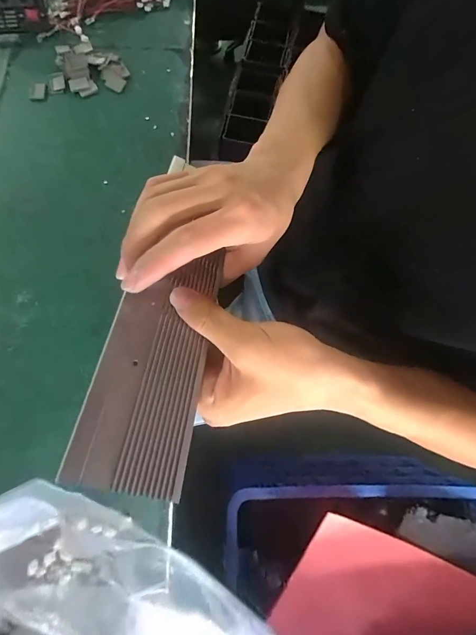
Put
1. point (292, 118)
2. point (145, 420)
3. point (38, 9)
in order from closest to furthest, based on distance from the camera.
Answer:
point (145, 420), point (292, 118), point (38, 9)

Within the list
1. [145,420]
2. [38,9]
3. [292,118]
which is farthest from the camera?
[38,9]

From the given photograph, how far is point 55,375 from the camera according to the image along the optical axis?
0.32 metres

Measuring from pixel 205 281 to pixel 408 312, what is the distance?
0.28 meters

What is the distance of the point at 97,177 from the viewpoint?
355 mm

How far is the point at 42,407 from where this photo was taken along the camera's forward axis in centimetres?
31.8

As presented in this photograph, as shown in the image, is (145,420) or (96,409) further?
(96,409)

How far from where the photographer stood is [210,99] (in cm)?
131.6

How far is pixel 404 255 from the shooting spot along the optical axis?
0.40 meters

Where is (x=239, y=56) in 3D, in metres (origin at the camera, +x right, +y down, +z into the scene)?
(0.006, -1.082, 1.179)

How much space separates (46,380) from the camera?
12.69 inches

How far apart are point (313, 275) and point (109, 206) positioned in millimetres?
274

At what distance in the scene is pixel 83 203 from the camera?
0.35 meters

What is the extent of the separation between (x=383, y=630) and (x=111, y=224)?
0.91 metres

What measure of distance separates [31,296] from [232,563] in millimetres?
720

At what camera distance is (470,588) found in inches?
29.18

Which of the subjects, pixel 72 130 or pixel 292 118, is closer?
pixel 292 118

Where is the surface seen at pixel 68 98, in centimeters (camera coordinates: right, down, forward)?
(-21.8, -28.3, 36.0)

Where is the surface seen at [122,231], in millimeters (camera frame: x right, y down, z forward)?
(-133, -100, 347)

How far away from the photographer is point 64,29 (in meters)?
0.37

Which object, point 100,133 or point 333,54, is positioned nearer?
point 333,54

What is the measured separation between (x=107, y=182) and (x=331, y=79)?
266mm

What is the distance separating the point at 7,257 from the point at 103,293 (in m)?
0.12
